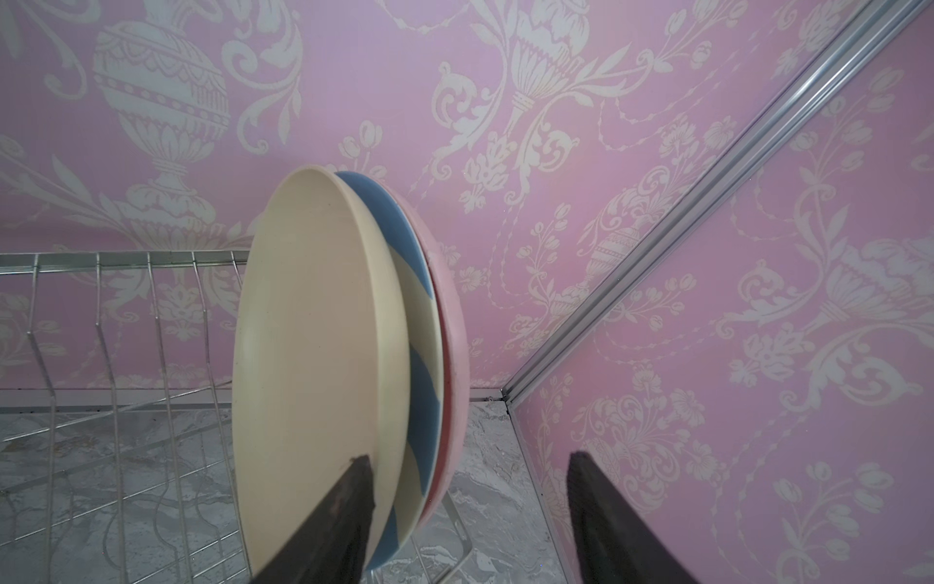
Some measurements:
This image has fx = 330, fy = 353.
Moving right, would the gripper be retreating from the blue-striped plate seen at column 422, row 399? -> yes
Is the pink plate seen at column 453, row 324 offset from the gripper's forward axis by more than 3.3 cm? -> no
